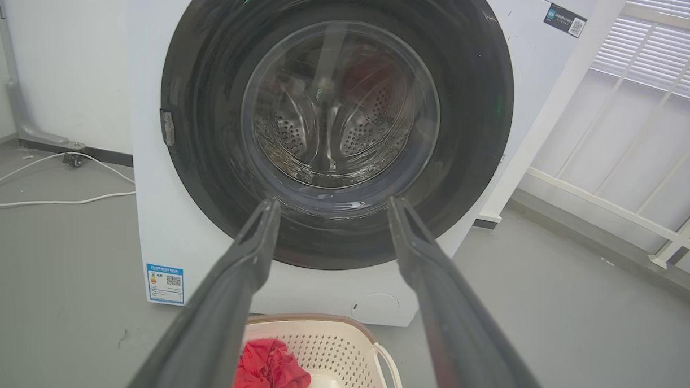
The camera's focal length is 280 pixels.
> depth check: the white railing near 643,133 beyond the spot at 323,204?
A) Yes
B) No
A
> what depth is the spot at 270,142 at
A) 47.3 cm
B) 12.3 cm
C) 92.8 cm
D) 24.1 cm
A
> What distance is the spot at 495,214 from the camera at?
A) 133.6 cm
B) 203.5 cm
A
> What's the distance to the spot at 158,177 from the camera position?
A) 27.6 cm
B) 43.9 cm
B
> Tell me how far it is between the white railing near 643,133 and the spot at 323,204.
A) 119.8 cm
B) 183.1 cm
B
> Guess how far the spot at 140,168 is from the lens.
A) 42.8 cm
B) 74.5 cm
A
